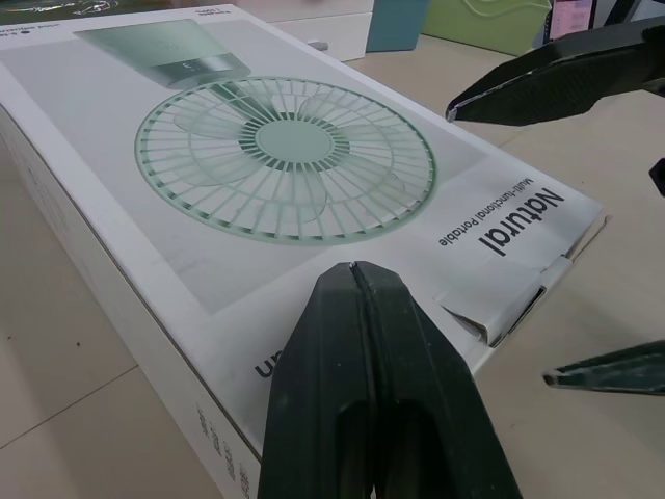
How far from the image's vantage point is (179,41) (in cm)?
20.6

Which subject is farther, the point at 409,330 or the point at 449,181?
the point at 449,181

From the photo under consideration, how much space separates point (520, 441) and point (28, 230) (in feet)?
0.866

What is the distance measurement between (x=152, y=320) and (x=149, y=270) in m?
0.013

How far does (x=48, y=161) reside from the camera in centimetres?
13.0

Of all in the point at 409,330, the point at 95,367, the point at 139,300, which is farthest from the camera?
the point at 95,367

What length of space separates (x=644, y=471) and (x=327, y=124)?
0.644 feet

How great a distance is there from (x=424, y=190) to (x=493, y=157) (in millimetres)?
46

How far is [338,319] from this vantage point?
7.0 centimetres

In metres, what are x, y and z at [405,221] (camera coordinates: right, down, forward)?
(0.024, -0.009, 0.138)

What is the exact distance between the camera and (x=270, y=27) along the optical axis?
0.786 ft

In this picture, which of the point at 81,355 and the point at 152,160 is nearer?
the point at 152,160

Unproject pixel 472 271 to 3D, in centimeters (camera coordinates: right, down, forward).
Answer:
(4.1, 0.7, 12.3)

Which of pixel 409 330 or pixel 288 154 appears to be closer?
pixel 409 330

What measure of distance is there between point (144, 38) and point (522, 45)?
1.689 feet

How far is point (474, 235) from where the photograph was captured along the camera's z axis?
0.445 feet

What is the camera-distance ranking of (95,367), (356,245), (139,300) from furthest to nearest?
(95,367) → (356,245) → (139,300)

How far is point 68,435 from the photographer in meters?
0.151

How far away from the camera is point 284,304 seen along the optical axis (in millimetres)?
105

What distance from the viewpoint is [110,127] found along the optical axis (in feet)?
0.487

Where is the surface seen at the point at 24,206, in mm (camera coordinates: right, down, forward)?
(-176, -24, 230)

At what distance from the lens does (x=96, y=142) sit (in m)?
0.140

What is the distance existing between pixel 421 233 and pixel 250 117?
8.3 centimetres
